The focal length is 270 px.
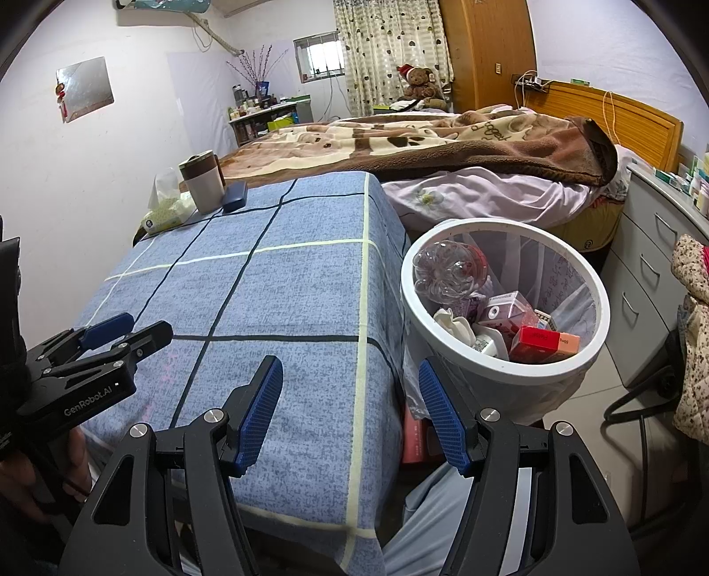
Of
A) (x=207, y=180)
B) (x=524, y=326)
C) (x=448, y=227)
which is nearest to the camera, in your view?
(x=524, y=326)

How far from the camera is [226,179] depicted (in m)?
0.863

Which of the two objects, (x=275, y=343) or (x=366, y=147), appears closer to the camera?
(x=275, y=343)

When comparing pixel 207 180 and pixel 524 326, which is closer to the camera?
pixel 524 326

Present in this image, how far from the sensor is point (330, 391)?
198 mm

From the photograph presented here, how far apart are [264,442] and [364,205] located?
362mm

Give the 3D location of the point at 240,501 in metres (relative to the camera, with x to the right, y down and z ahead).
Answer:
(-0.075, 0.145, 0.139)

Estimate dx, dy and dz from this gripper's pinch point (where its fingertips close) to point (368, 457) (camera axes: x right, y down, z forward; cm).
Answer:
(1.3, 7.2, 3.0)

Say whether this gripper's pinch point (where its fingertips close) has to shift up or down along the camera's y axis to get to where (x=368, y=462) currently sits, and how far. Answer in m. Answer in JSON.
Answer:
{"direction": "down", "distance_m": 0.075}

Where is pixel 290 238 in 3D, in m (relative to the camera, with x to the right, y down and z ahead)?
(-0.081, -0.079, 0.376)

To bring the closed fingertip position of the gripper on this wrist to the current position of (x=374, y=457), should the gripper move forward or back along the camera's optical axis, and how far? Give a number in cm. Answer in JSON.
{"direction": "forward", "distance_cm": 3.3}

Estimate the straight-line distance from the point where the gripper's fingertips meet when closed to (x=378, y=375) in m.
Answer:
0.091

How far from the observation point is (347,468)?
0.152 meters

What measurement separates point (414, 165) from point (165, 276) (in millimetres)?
601

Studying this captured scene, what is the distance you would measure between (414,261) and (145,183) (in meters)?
1.828

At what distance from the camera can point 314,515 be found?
13.1cm

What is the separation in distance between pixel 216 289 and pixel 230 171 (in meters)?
0.842

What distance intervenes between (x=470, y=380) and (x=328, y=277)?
0.180 m

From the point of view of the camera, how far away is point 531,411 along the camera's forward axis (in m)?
0.210

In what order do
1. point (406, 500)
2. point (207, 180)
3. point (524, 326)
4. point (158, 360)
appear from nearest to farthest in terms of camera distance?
1. point (524, 326)
2. point (406, 500)
3. point (158, 360)
4. point (207, 180)

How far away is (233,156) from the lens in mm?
1138

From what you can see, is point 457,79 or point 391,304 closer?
point 391,304

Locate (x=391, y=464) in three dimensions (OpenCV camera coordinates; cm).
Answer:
(4.1, 15.9, 21.7)

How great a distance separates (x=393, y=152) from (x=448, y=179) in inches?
12.36

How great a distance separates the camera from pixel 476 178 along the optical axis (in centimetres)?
59.1

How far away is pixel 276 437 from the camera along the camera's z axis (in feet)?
0.571

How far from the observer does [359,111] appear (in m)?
2.258
